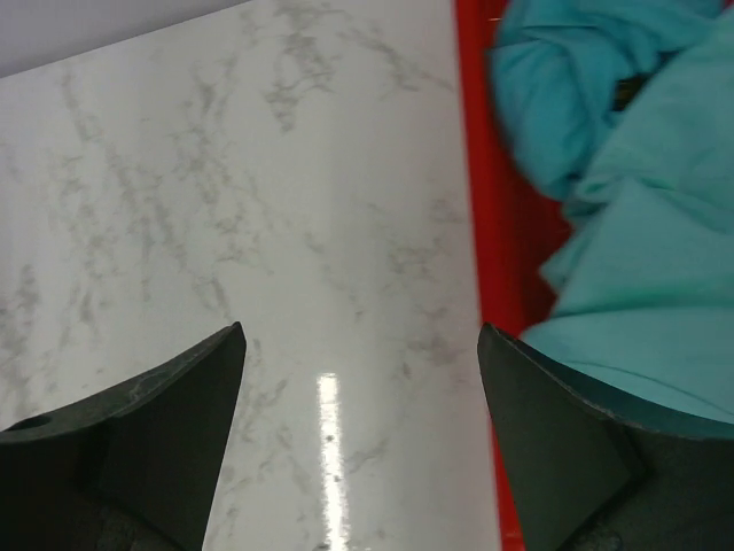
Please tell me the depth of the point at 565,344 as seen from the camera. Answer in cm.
Its depth is about 24.0 cm.
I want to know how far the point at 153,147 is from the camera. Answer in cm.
Somewhere near 42.7 cm.
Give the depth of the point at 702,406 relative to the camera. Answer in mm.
Around 211 mm.
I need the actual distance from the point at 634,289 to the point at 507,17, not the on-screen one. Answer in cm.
They're about 19.6 cm apart.
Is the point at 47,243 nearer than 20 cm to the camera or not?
nope
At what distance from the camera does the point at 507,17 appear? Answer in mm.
Approximately 295 mm.
